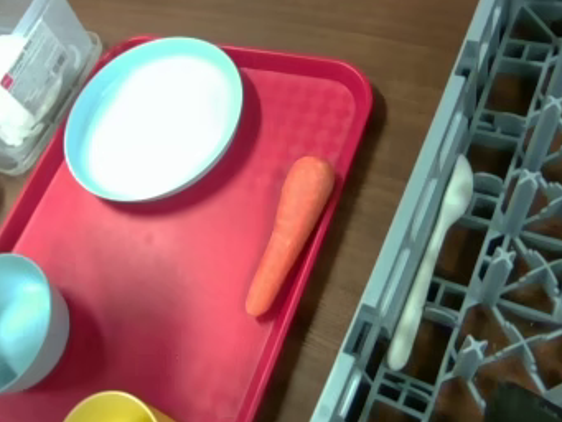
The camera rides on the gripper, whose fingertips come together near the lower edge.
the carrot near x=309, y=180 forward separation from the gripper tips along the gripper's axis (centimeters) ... 30.8
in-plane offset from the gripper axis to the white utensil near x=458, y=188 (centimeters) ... 15.6 to the right, then 6.7 down
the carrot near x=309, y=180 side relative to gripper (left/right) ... right
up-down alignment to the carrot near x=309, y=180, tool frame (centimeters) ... 7.8 down
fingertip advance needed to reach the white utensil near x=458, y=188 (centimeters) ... 26.7
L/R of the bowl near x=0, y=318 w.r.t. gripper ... left
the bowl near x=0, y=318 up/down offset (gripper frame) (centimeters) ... 21.0 down
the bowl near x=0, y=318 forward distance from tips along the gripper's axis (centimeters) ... 31.3
